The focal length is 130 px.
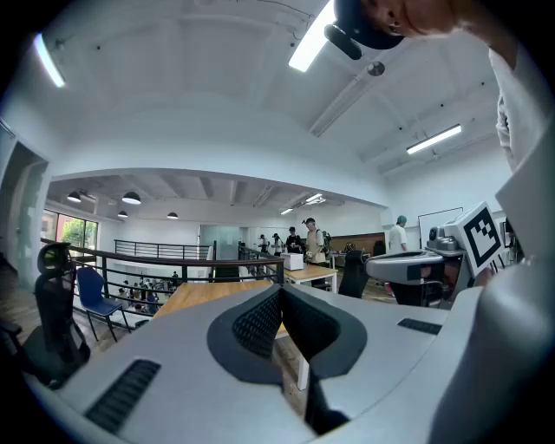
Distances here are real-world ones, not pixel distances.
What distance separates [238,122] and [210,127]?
45.5 cm

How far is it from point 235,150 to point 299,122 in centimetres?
155.9

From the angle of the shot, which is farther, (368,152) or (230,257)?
(230,257)

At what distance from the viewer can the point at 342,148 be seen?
265.9 cm

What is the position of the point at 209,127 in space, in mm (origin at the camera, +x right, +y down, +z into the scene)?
(-1037, -1435, 1610)

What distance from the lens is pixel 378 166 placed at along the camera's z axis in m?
3.165

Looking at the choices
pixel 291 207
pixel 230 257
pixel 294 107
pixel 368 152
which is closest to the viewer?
pixel 294 107

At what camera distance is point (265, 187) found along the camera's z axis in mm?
5079

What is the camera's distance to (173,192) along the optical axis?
16.297 ft

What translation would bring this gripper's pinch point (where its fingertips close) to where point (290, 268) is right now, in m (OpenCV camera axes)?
(0.197, 0.725, 1.962)

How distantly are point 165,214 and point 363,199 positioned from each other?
777.0 centimetres

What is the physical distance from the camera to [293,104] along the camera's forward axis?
1910 millimetres

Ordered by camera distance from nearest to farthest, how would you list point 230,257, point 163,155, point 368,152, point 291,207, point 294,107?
point 163,155 < point 294,107 < point 368,152 < point 291,207 < point 230,257

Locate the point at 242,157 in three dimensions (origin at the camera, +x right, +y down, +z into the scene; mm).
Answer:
(-504, -915, 1735)

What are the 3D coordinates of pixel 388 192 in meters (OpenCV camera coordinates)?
(3.326, -0.844, 3.182)

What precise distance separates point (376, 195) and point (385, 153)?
1137 millimetres

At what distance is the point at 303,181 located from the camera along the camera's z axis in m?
2.053

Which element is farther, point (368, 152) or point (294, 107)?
point (368, 152)

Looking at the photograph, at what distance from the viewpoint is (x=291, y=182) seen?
77.42 inches

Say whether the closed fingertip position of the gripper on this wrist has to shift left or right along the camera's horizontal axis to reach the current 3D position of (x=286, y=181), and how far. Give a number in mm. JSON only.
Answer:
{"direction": "right", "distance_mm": 128}

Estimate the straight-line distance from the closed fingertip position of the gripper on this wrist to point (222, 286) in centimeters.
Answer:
138.8

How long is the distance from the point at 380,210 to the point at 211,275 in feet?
21.417

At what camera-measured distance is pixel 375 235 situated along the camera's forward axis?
3669 millimetres

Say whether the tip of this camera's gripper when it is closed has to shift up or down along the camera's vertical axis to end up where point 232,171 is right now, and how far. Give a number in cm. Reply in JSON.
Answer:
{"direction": "up", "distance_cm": 72.5}

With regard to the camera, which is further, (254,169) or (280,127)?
(280,127)

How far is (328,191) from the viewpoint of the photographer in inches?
87.65

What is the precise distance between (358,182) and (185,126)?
11.451 feet
